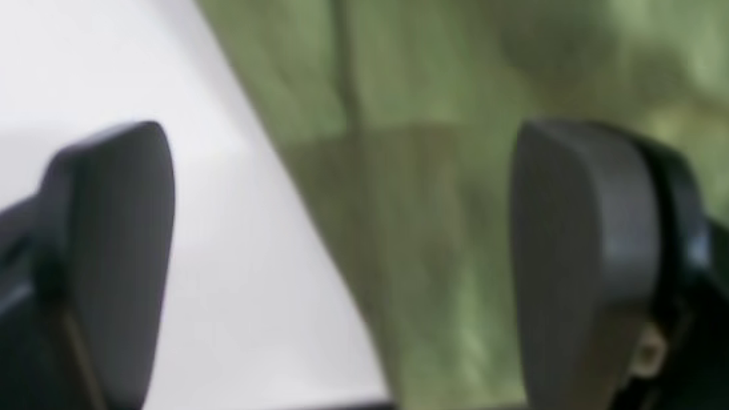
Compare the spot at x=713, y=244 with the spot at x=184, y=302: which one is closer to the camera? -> the spot at x=713, y=244
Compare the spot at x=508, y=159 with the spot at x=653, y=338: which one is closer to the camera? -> the spot at x=653, y=338
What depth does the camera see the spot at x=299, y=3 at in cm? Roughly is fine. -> 13 centimeters
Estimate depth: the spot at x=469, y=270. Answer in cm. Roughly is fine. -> 15 centimeters
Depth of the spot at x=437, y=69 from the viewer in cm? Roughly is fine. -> 13 centimeters
